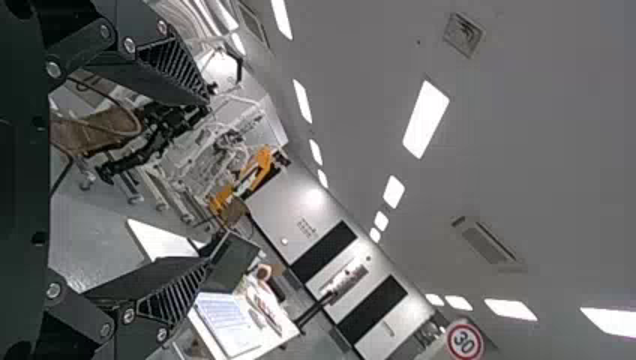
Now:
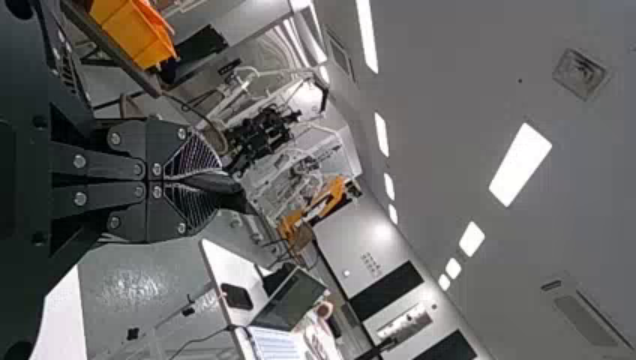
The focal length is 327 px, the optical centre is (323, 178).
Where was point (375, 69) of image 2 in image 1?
[289, 35]
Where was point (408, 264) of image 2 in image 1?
[342, 224]
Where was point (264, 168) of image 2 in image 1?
[185, 146]
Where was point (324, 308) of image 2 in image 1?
[263, 271]
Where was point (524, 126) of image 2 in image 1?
[425, 84]
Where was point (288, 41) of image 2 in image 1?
[193, 6]
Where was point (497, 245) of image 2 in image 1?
[416, 194]
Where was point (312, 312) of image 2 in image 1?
[252, 276]
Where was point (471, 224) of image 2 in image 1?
[391, 178]
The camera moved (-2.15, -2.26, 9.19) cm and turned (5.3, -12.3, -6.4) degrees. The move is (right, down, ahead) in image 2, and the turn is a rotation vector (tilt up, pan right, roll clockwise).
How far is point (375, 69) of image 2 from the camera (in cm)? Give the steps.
Same point in image 1: (289, 35)
Lens distortion: small
With the camera's turn undone = (289, 35) rotated by (-5.3, 12.3, 6.4) degrees = (373, 70)
Parallax in x = 373 − 375 = -2 px, too small to triangulate
Estimated depth ≈ 474.1 cm
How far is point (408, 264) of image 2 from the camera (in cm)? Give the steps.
Same point in image 1: (342, 224)
Lens distortion: small
With the camera's turn undone = (342, 224) rotated by (-5.3, 12.3, 6.4) degrees = (408, 264)
Parallax in x = 408 − 408 = 0 px, too small to triangulate
Estimated depth ≈ 902.5 cm
